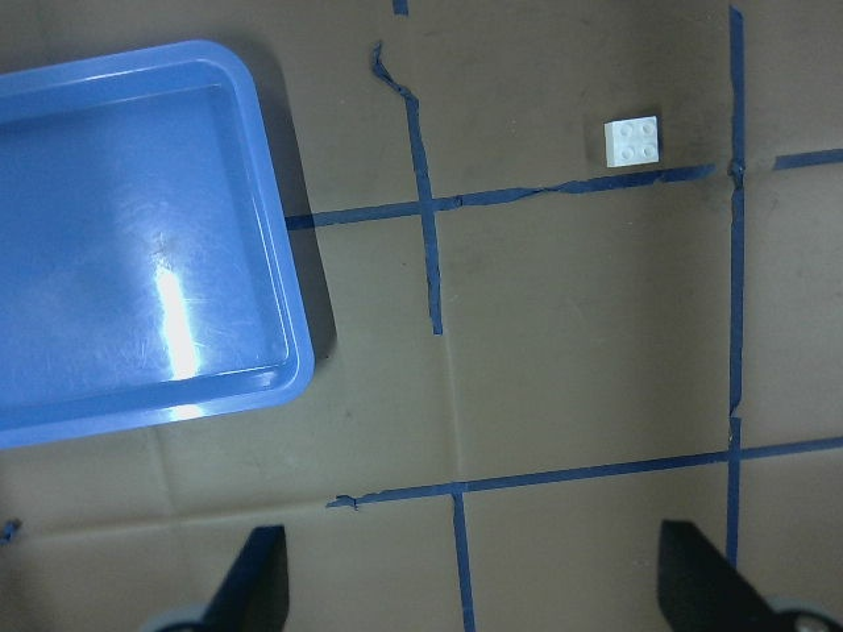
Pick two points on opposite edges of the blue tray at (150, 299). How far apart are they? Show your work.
Real size ≈ 26.4 cm
Edge pixels: (101, 58), (160, 422)
Size in pixels = √((160 - 101)² + (422 - 58)²) = 369 px
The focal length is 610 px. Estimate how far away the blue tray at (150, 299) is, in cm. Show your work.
Distance = focal length · real size / size in pixels = 610 · 26.4 / 369 = 43.6 cm
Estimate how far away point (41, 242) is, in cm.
46.4
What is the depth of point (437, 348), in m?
0.49
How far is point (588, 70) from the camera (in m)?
0.44
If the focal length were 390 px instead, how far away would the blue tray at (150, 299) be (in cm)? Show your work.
Distance = focal length · real size / size in pixels = 390 · 26.4 / 369 = 27.9 cm
